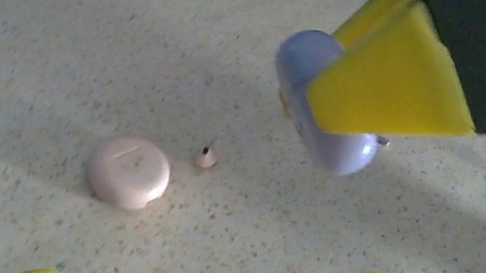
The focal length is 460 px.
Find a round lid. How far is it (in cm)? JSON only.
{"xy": [130, 169], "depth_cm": 27.2}
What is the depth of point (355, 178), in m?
0.359
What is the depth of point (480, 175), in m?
0.414
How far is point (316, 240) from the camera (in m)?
0.305
